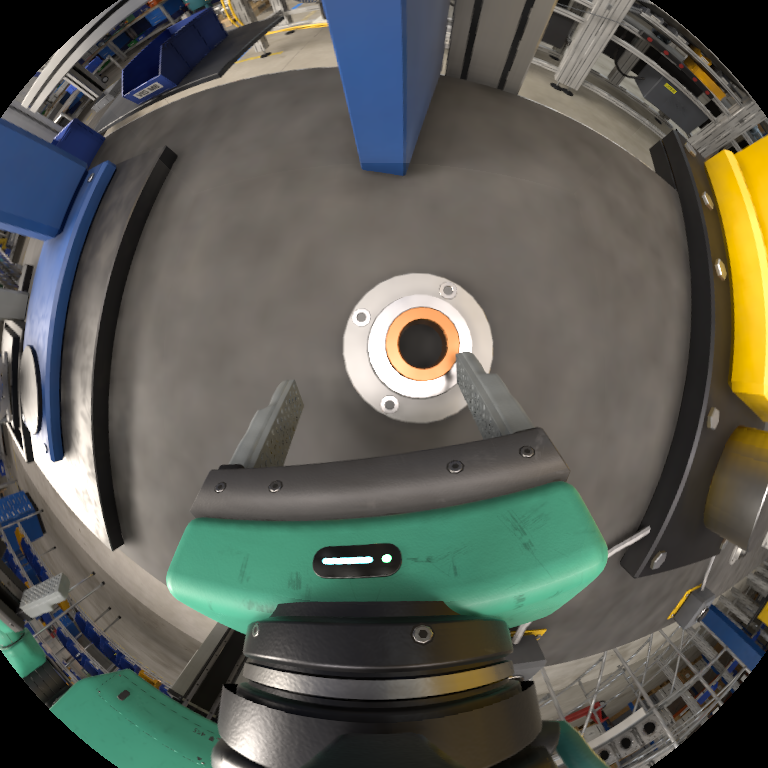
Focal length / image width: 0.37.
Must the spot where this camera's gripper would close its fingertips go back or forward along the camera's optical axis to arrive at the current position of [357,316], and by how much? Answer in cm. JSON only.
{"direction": "forward", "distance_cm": 3.5}

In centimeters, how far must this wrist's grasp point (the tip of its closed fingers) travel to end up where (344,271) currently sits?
9.9

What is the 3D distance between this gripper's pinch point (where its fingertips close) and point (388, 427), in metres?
0.060

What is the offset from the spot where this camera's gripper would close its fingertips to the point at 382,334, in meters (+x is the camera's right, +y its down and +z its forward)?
(0.004, -0.031, 0.022)

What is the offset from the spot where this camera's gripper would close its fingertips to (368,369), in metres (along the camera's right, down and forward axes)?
(-0.006, -0.008, 0.037)

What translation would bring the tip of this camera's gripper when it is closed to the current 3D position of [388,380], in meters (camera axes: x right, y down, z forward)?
(0.008, 0.000, 0.024)

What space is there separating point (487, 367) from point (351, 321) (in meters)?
0.105

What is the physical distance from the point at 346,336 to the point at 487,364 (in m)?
0.106

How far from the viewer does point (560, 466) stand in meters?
0.061

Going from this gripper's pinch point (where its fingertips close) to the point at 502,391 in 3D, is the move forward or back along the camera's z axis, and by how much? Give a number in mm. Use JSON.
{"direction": "back", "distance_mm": 49}

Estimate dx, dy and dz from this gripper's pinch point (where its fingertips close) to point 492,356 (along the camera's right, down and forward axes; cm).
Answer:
(8.5, -1.8, 3.2)

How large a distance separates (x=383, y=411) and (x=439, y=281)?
10.4cm

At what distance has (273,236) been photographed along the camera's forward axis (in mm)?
207

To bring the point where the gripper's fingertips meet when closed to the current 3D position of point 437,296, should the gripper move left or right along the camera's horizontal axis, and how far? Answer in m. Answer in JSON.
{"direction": "right", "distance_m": 0.044}

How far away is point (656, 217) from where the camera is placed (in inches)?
7.02

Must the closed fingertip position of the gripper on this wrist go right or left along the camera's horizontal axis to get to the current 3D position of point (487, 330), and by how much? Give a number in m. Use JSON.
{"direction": "right", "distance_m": 0.081}

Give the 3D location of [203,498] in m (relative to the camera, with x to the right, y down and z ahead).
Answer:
(-0.056, 0.036, 0.070)

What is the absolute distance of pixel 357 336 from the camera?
7.91 inches

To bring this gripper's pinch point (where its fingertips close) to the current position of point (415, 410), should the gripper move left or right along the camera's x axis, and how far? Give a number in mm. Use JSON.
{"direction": "right", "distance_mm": 28}

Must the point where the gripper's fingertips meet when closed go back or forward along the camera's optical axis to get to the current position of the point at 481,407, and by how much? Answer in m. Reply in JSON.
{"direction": "back", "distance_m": 0.047}
